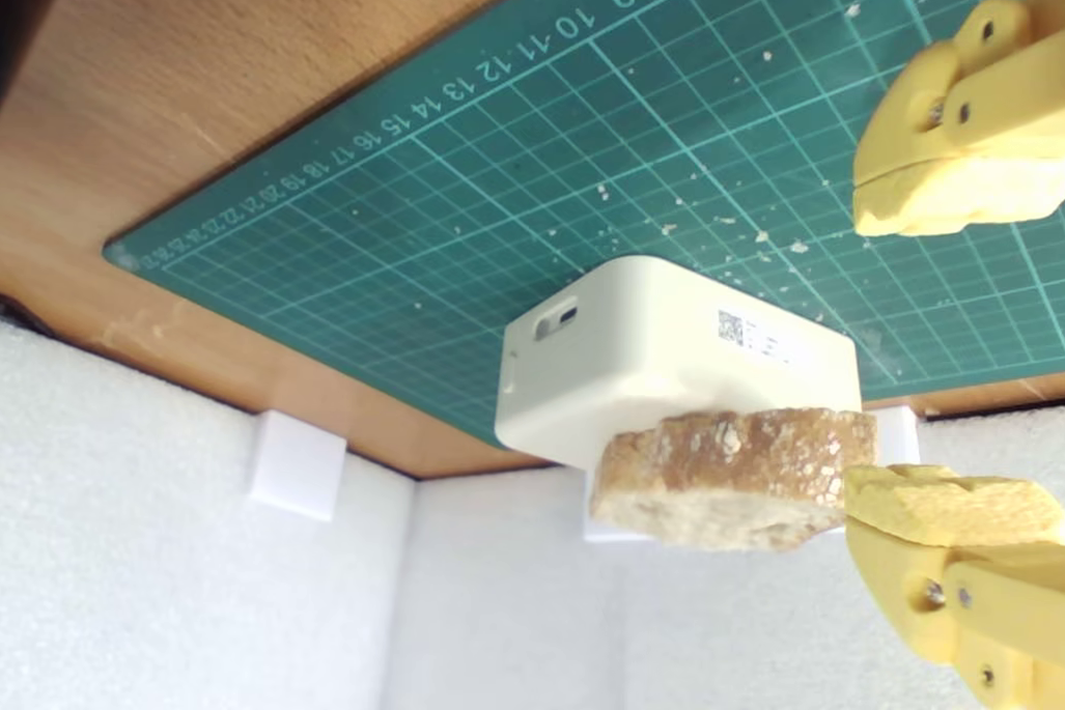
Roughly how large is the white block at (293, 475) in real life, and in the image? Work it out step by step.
Real size ≈ 6.7 cm
Opposite edges: (287, 509), (305, 423)
Size in pixels = √((305 − 287)² + (509 − 423)²) = 88 px
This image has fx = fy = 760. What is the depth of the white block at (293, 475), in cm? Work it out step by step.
Depth = focal length × real size ÷ size in pixels = 760 × 6.7 ÷ 88 = 57.9 cm
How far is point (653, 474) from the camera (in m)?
0.310
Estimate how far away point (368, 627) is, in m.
0.622
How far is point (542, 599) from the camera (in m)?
0.554
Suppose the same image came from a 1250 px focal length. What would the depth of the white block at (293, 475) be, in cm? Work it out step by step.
Depth = focal length × real size ÷ size in pixels = 1250 × 6.7 ÷ 88 = 95.2 cm
